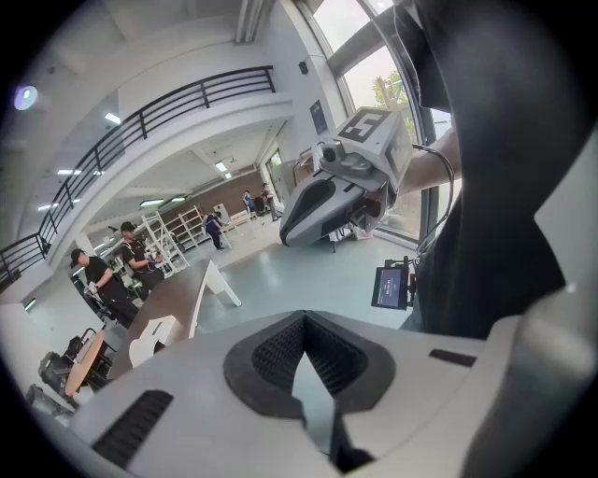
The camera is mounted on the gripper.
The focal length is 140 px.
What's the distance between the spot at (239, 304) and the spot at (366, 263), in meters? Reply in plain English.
Approximately 1.73 metres.
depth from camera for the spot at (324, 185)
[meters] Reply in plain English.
0.18 metres from the camera.
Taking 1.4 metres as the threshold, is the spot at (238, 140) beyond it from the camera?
yes
